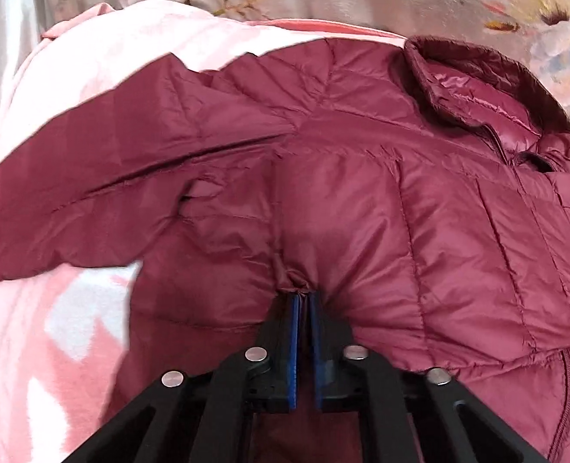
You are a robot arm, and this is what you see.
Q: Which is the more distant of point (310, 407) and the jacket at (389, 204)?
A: The jacket at (389, 204).
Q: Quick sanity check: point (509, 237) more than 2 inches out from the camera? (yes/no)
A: Yes.
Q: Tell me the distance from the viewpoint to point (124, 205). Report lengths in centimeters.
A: 14.4 centimeters.
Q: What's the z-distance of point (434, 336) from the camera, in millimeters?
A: 103 millimeters.
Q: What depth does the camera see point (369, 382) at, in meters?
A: 0.061 meters.
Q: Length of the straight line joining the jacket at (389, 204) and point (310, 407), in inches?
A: 4.3 inches.
